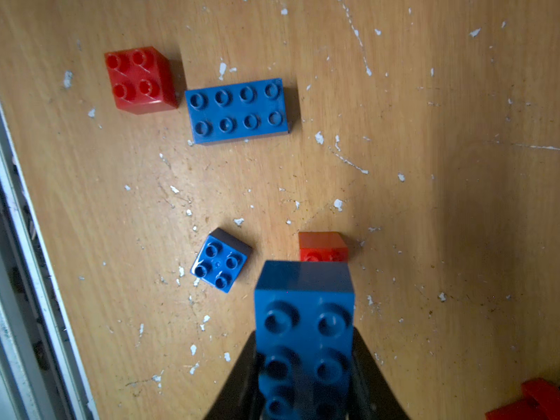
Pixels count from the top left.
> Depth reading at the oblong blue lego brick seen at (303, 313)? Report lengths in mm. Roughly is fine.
73
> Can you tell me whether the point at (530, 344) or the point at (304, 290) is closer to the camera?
point at (304, 290)
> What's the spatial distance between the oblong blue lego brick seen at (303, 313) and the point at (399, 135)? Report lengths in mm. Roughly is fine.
152
